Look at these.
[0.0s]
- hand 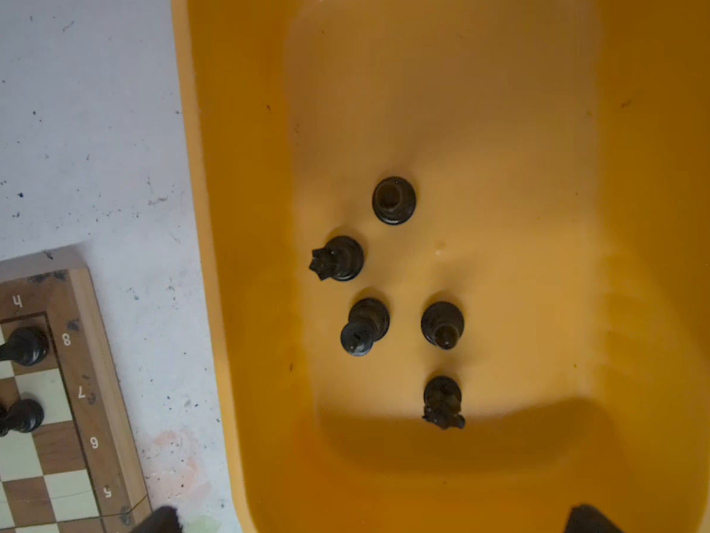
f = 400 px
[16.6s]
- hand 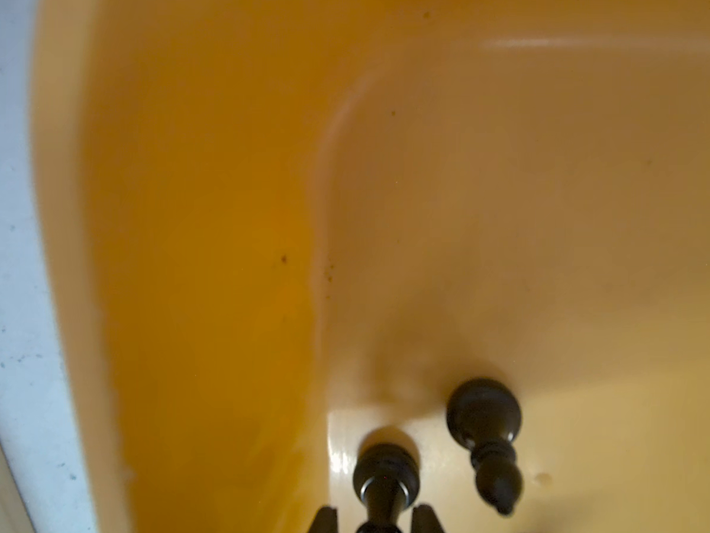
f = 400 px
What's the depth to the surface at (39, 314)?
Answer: 0.123 m.
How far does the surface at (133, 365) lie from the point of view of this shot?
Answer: 0.050 m.
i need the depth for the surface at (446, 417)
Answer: 0.110 m.
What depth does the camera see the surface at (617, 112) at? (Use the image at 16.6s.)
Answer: 0.089 m.
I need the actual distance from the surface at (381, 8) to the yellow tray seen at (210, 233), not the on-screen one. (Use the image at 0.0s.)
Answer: 0.120 m.
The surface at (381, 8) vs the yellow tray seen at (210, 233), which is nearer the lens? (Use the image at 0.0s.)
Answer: The yellow tray seen at (210, 233).
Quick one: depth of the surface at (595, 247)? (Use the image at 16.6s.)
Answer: 0.096 m.
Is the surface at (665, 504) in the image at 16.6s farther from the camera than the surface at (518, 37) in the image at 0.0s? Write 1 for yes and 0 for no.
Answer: 0
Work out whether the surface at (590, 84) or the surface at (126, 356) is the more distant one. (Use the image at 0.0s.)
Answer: The surface at (126, 356).
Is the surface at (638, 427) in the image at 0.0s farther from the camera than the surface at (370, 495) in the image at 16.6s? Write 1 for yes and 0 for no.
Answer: 1
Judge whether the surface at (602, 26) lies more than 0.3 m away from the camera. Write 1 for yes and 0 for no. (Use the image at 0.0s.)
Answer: 0
